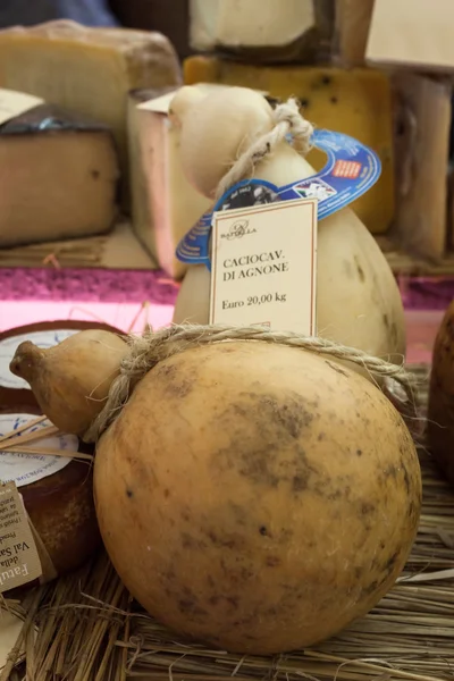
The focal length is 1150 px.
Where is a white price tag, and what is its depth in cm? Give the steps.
Location: (266, 267)
Endpoints: (260, 325), (271, 203)
Apparent size = √((271 − 260)² + (325 − 203)²) = 122 px
True size ≈ 7.0 cm
Depth = focal length × true size / apparent size = 1150 × 7.0 / 122 = 66.0 cm
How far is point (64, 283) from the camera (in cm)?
97.0
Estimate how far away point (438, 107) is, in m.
0.957
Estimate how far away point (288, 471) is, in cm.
54.1
